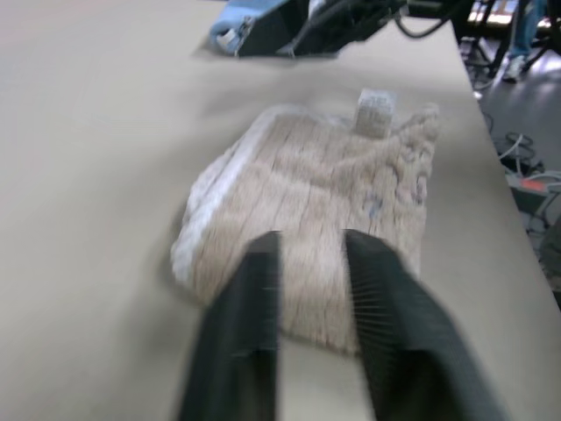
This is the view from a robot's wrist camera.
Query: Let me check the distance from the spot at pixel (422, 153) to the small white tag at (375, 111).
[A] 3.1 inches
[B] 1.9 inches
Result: B
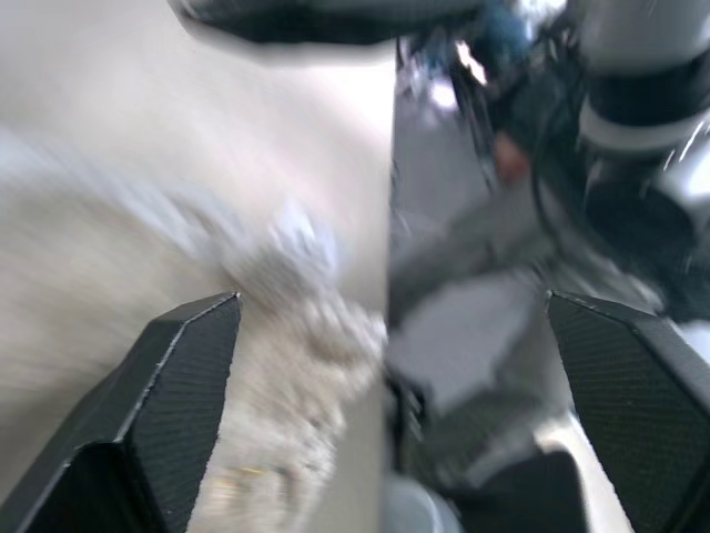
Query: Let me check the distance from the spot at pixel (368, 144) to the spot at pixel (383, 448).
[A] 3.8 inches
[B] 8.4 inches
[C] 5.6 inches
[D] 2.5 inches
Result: B
